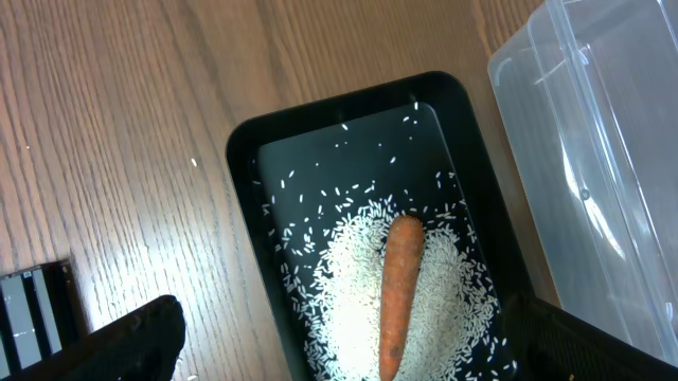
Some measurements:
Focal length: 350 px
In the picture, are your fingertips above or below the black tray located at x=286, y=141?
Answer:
below
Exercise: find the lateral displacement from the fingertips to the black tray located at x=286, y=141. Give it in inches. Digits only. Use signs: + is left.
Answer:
1.7
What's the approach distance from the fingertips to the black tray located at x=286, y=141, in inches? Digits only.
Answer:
7.8
